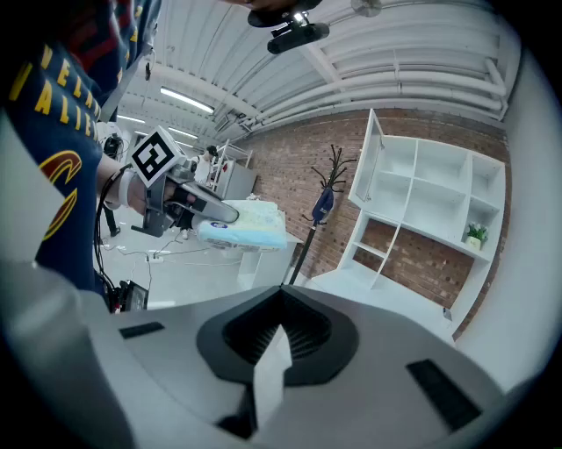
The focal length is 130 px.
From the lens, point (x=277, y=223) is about 0.2 meters away.
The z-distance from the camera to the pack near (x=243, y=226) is 0.2 meters.
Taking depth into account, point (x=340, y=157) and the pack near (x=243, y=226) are 1.5 meters apart.
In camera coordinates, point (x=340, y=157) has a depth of 1.3 meters.
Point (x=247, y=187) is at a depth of 2.3 meters.
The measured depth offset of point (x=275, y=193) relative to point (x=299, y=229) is 0.4 meters.
